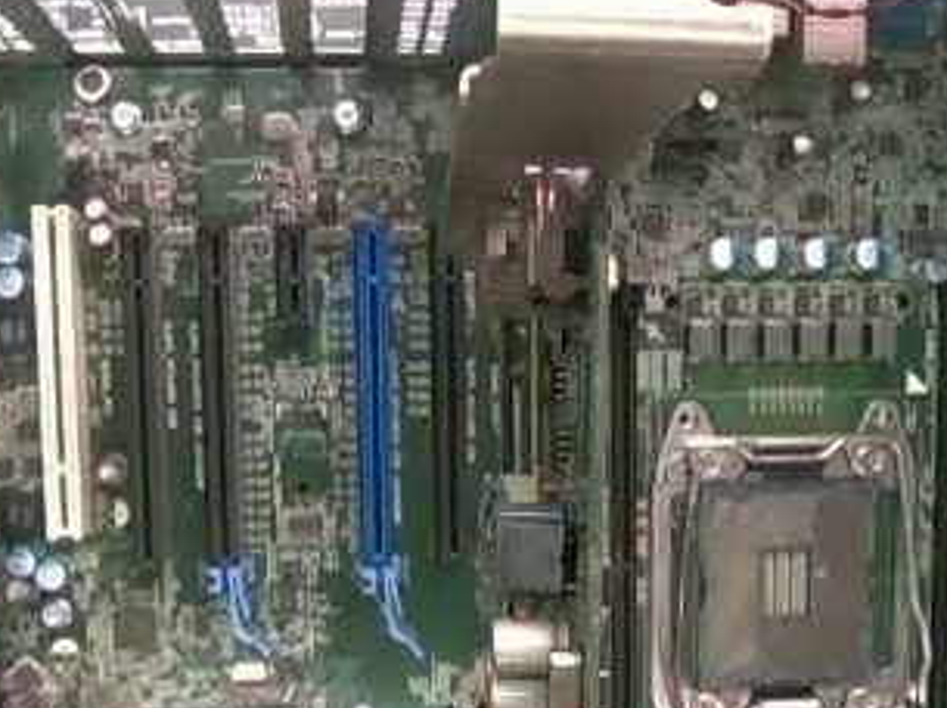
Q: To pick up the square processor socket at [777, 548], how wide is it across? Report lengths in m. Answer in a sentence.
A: In reality, the square processor socket at [777, 548] is 0.05 m wide.
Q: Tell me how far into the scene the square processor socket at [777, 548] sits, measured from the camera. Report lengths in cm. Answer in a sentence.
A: Along the camera's viewing axis, the square processor socket at [777, 548] is 35 cm out.
